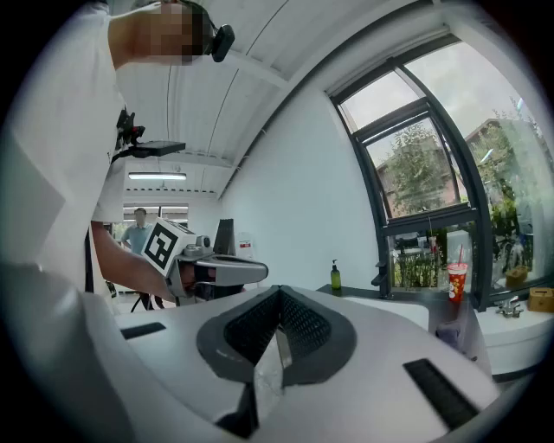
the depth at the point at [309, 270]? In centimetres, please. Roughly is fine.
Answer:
approximately 114 centimetres
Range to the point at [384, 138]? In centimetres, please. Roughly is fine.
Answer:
approximately 81 centimetres
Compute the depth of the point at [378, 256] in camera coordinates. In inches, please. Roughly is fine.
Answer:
approximately 32 inches
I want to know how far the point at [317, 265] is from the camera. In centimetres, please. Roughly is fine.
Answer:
approximately 107 centimetres
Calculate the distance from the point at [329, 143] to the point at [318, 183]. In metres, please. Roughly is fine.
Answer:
approximately 0.36 metres
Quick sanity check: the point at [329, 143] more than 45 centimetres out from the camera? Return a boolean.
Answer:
true
